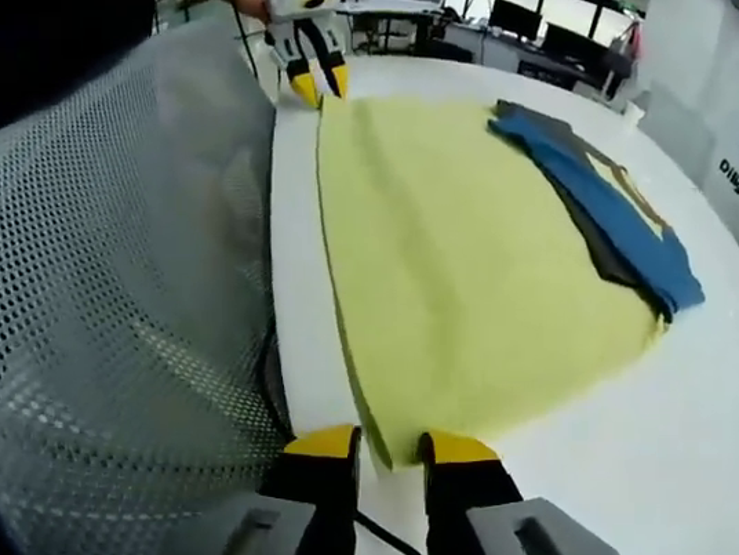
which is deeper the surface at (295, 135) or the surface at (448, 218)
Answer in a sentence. Comparing how far the surface at (295, 135) and the surface at (448, 218) are from the camera, the farther is the surface at (295, 135).
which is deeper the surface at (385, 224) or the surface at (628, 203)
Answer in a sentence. Comparing how far the surface at (385, 224) and the surface at (628, 203) are from the camera, the farther is the surface at (628, 203).
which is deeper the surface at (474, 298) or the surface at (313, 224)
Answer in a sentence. Comparing how far the surface at (474, 298) and the surface at (313, 224) are from the camera, the farther is the surface at (313, 224).
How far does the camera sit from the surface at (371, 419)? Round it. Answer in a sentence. The picture puts the surface at (371, 419) at a depth of 0.12m.
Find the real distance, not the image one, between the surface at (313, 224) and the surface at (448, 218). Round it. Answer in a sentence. The distance of the surface at (313, 224) from the surface at (448, 218) is about 0.09m.
